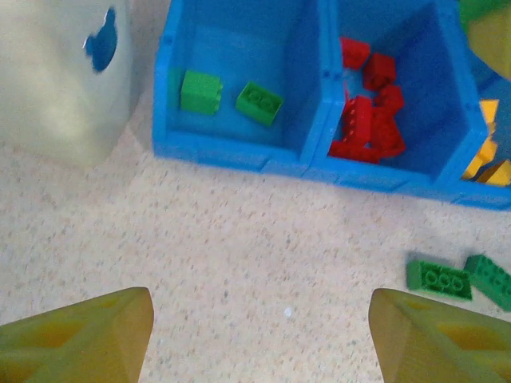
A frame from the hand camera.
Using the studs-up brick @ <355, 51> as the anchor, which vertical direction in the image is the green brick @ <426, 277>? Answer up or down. Down
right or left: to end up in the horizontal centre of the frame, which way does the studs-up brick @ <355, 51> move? Left
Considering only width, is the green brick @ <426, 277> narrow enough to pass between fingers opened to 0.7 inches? Nope
